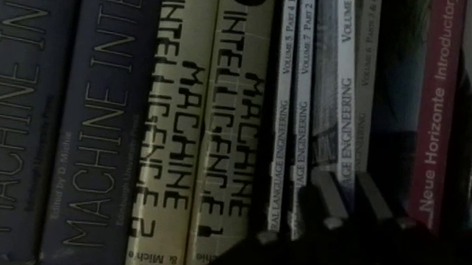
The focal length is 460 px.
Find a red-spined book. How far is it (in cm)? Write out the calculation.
Pixel: (444, 76)
Edge pixels: (424, 66), (457, 70)
Apparent size = sqrt((457 - 424)^2 + (70 - 66)^2) = 33 px
Physical size ≈ 1.5 cm
Depth = focal length * physical size / apparent size = 460 * 1.5 / 33 = 20.9 cm
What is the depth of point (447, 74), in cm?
20.2
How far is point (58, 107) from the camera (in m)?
0.22
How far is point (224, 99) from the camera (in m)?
0.23
